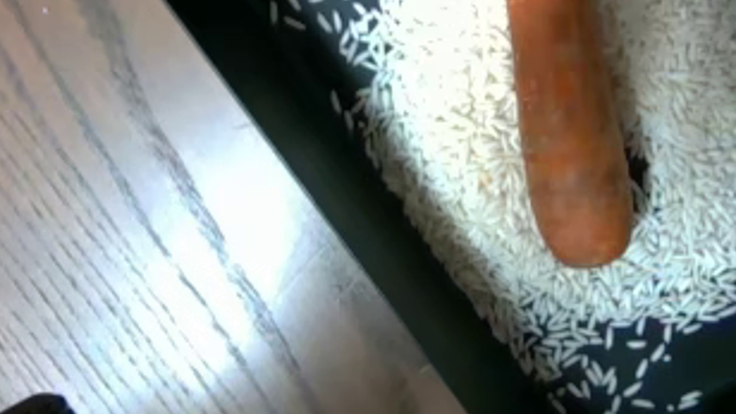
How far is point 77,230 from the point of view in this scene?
26.9cm

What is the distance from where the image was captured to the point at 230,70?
214mm

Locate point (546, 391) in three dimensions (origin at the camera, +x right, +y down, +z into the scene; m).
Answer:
(0.058, 0.059, 0.251)

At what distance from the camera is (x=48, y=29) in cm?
25.2

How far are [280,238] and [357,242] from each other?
42mm

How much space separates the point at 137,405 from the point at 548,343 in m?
0.14

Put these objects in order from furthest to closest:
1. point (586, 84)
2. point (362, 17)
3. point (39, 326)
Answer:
point (39, 326) → point (362, 17) → point (586, 84)

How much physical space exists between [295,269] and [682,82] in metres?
0.14

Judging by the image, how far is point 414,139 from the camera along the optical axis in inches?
9.33

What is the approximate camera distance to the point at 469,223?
0.789 feet

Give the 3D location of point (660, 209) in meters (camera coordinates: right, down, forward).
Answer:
(0.089, 0.001, 0.229)

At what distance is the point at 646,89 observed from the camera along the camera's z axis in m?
0.22

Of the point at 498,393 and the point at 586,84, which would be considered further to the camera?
the point at 498,393

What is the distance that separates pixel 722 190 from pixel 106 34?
196mm

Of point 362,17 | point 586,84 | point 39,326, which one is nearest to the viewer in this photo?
point 586,84

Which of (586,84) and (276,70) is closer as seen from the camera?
(586,84)

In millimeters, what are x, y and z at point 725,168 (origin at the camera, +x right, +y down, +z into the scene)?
(107, -11, 223)

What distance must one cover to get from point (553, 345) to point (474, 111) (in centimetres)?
7.9

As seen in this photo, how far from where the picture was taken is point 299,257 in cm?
25.8

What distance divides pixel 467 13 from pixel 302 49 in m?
0.05

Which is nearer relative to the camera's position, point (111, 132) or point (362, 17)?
point (362, 17)

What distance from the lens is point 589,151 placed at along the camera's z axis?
0.20m

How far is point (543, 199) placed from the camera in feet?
0.70
